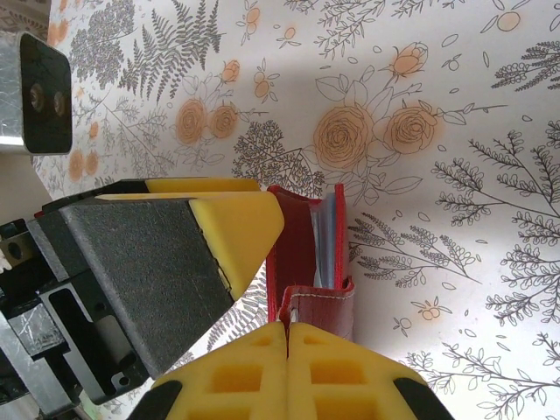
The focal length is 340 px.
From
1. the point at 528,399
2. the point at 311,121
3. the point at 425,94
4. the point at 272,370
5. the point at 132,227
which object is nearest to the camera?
the point at 272,370

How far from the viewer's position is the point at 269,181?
0.795 feet

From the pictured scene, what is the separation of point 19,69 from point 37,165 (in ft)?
1.518

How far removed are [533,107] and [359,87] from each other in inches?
3.52

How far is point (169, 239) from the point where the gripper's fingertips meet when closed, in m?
0.045

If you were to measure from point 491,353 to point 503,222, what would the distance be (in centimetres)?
6.2

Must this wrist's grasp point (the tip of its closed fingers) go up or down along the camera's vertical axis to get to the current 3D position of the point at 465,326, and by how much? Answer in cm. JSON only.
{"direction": "down", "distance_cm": 2.2}

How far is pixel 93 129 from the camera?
15.74 inches

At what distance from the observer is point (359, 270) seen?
0.200 metres

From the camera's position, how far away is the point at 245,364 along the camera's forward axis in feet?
0.231

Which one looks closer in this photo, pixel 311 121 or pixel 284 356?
pixel 284 356

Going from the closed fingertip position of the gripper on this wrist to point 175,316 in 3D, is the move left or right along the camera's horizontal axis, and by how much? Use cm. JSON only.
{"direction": "left", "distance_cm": 3.4}

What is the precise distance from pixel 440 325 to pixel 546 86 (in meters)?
0.122

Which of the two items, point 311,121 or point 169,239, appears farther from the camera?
point 311,121

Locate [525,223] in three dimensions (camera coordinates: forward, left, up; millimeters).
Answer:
(154, -111, -6)

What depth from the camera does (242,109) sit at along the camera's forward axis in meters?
0.260

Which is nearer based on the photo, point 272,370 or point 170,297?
point 272,370

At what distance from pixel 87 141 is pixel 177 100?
169mm

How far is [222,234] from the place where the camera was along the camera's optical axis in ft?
0.346

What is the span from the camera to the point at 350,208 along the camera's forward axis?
0.205 meters

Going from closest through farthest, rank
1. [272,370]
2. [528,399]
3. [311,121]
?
[272,370], [528,399], [311,121]

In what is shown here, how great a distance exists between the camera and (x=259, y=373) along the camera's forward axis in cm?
7.0

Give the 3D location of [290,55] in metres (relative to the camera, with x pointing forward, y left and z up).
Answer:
(0.237, -0.006, 0.107)

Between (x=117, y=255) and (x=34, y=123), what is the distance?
2.78 inches

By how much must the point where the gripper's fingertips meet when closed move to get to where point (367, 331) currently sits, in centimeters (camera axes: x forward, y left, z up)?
(10.1, -4.7, -3.4)

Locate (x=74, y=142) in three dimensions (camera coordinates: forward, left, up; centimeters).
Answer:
(42.6, 26.1, 8.5)

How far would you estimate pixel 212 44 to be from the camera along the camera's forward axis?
0.285 metres
